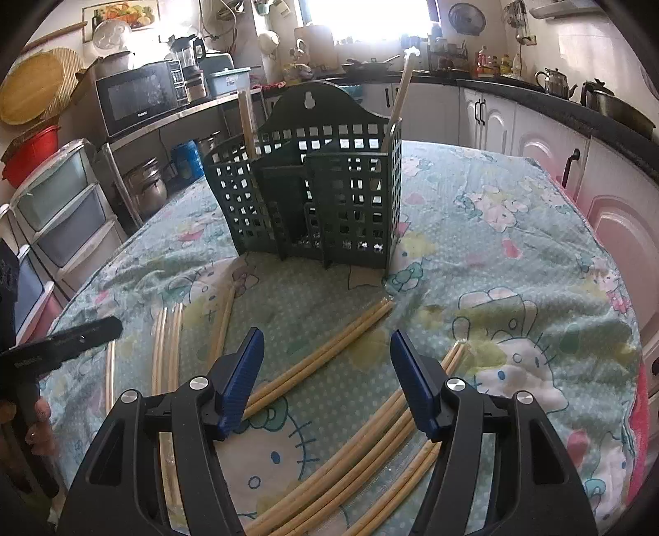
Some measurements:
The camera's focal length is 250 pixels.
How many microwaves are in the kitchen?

There is one microwave.

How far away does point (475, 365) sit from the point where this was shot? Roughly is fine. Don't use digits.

six inches

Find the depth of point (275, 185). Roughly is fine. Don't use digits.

eight inches

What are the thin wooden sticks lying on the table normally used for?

Picking up food

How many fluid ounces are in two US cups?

16 fluid ounces

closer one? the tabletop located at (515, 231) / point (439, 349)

point (439, 349)

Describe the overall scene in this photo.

A kitchen table covered with a pale blue cartoon-patterned cloth holds a dark green basket and several loose chopsticks. Black gripper fingers with blue tips reach in from the bottom of the view. Behind the table are pale cabinets with dark counters, a microwave and stacked storage bins.

